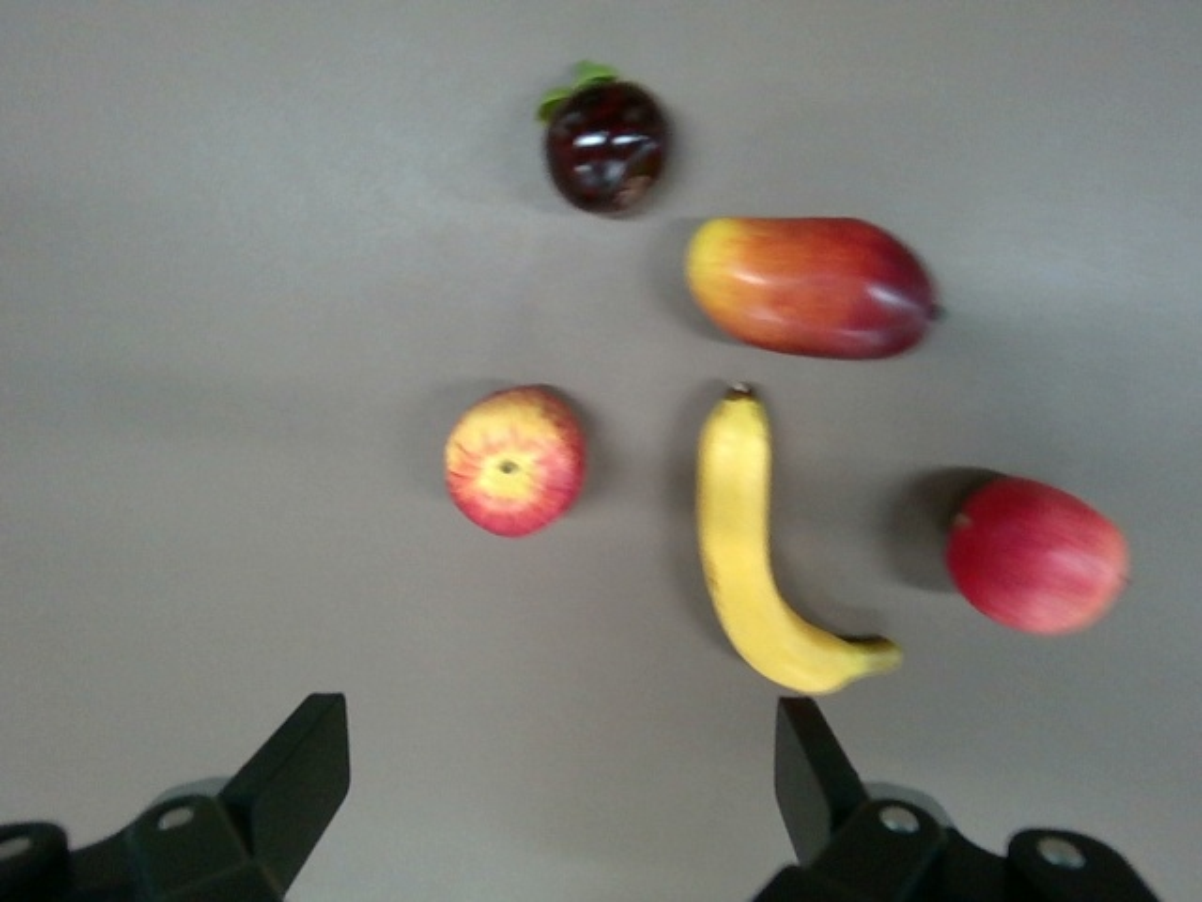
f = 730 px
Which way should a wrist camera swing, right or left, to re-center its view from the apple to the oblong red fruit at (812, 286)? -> Right
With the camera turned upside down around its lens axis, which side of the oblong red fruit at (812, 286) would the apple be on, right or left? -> Right
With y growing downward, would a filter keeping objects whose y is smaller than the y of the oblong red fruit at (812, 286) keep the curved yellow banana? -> No
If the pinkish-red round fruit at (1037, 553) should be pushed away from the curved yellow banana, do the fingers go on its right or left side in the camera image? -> Left
